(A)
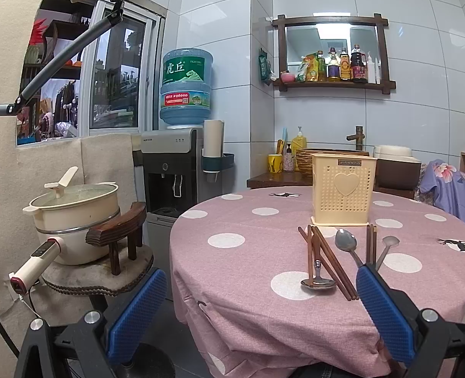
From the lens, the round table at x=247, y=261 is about 35.5 centimeters away.
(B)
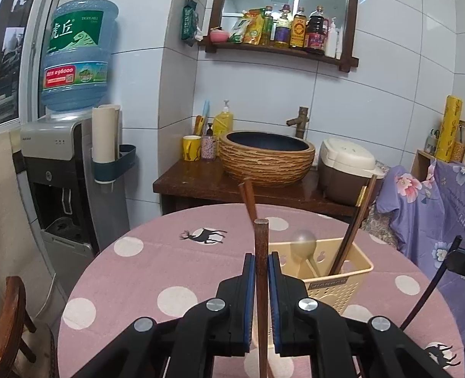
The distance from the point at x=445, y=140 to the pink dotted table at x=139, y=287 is 136.9 centimeters.
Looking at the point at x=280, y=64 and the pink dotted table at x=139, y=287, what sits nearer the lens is the pink dotted table at x=139, y=287.
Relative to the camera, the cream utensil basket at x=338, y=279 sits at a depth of 23.3 centimeters.
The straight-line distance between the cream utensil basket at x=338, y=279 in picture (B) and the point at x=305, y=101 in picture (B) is 101.2 centimeters.
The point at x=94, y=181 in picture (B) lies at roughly 68.2 centimeters from the camera.
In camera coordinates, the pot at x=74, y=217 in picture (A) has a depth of 46.2 centimeters.
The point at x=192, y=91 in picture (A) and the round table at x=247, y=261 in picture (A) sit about 89.8 centimeters from each other.
